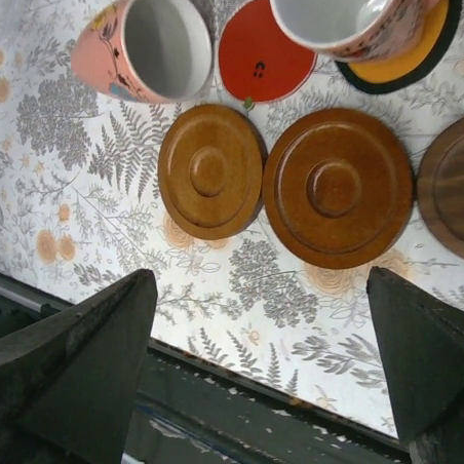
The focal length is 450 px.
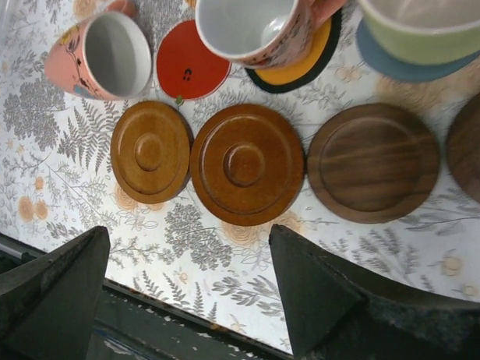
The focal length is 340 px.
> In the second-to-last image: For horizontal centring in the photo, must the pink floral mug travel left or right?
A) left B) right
B
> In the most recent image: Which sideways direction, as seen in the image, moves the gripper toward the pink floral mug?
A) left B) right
A
